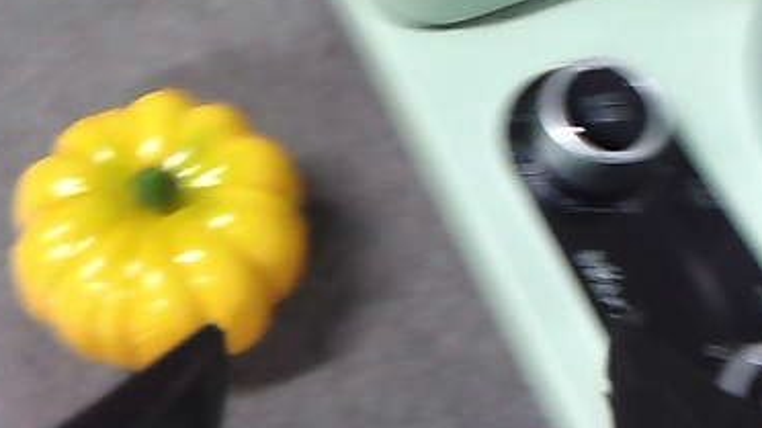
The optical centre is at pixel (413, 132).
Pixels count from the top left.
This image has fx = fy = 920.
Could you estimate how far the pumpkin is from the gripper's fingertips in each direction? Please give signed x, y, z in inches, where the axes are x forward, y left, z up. 5.0, 2.8, 0.2
